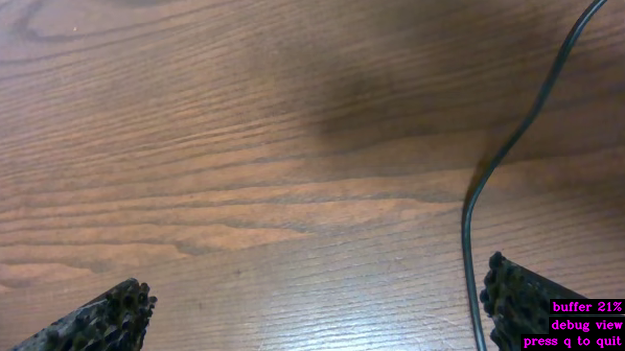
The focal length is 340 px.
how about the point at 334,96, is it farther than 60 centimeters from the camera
no

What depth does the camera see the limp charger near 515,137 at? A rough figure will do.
It's 21 centimeters away.

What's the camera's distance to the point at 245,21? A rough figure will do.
Close to 27 centimeters.

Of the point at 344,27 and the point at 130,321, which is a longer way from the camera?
The more distant is the point at 344,27.

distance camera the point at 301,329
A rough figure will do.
The depth is 22 centimeters.

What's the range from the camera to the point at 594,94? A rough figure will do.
Roughly 21 centimeters from the viewpoint.

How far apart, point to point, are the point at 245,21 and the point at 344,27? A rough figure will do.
Just about 8 centimeters.

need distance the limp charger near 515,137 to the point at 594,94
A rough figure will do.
Close to 5 centimeters.

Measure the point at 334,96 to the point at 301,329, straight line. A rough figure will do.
Just about 16 centimeters.

